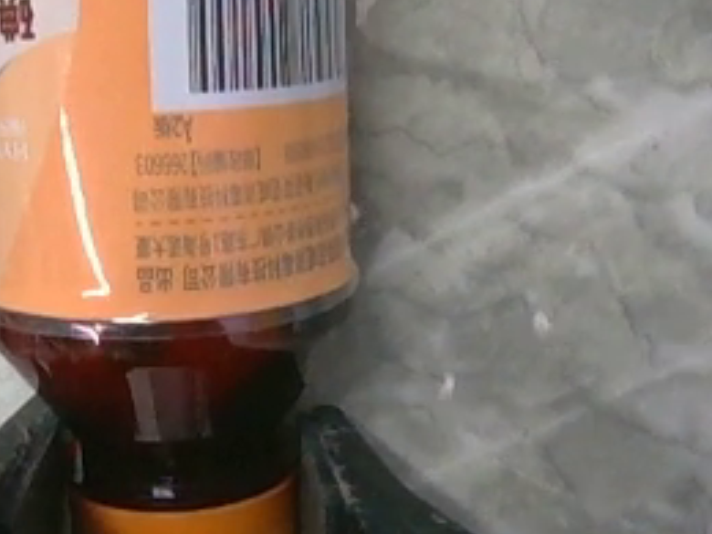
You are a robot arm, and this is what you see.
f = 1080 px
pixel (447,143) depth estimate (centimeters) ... 14.2
